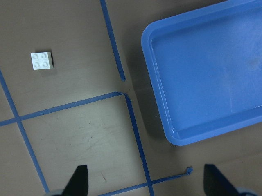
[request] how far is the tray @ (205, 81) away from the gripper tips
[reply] 0.314 meters
